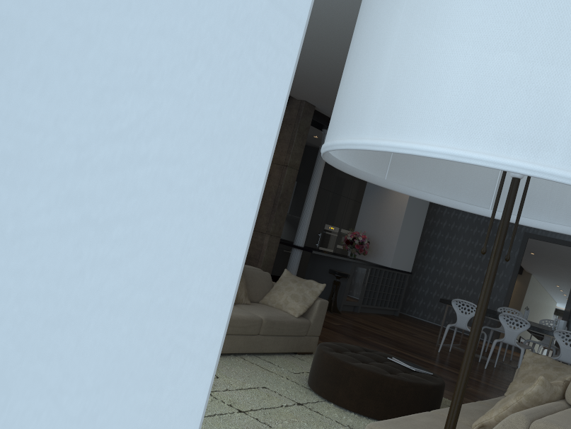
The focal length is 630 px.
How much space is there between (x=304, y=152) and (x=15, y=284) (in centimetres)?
1351

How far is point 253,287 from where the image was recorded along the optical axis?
20.5 feet

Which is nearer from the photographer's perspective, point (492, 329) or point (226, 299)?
point (226, 299)

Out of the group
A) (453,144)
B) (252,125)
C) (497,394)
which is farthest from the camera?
(497,394)

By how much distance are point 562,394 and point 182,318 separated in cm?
360

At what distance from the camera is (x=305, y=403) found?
4474 millimetres

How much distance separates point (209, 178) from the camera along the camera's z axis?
26 centimetres

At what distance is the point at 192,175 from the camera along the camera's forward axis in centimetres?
25

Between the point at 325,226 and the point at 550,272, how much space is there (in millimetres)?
4737

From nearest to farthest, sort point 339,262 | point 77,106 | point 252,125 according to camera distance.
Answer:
point 77,106, point 252,125, point 339,262

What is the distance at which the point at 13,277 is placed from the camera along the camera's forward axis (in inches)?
7.8

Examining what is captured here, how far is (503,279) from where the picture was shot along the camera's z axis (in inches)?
492

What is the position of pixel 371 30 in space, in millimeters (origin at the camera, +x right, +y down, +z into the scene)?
(136, -292, 1000)

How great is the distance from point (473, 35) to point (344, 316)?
32.2 ft

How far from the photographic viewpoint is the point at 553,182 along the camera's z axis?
4.63 ft

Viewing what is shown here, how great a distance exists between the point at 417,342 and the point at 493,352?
83.9 inches

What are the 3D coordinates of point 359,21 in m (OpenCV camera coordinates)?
(0.13, -0.33, 1.07)

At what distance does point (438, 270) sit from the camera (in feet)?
43.8

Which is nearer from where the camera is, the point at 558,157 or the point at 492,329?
the point at 558,157

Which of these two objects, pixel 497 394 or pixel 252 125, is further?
pixel 497 394

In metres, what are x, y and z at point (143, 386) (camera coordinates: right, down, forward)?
(-0.06, 0.07, 0.25)

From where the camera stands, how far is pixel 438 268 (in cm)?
1335

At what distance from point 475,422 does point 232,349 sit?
236 centimetres
